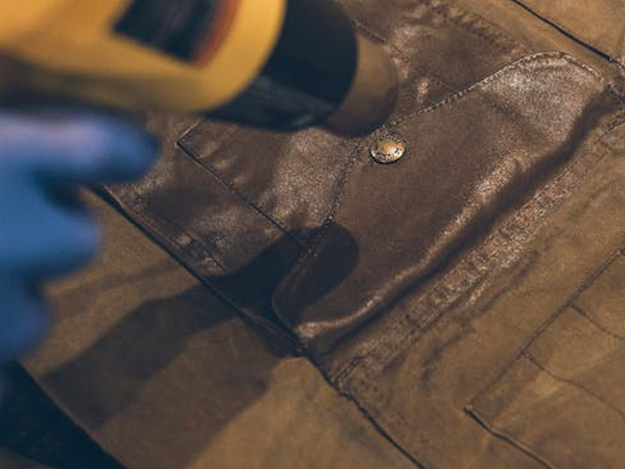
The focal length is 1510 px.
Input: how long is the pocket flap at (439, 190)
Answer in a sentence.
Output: The physical length of the pocket flap at (439, 190) comes to roughly 16.9 centimetres.
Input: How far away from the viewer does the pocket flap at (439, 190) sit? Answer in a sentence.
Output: The pocket flap at (439, 190) lies at roughly 64.7 centimetres from the camera.
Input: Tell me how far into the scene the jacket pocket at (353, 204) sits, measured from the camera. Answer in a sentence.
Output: The depth of the jacket pocket at (353, 204) is 65.2 centimetres.
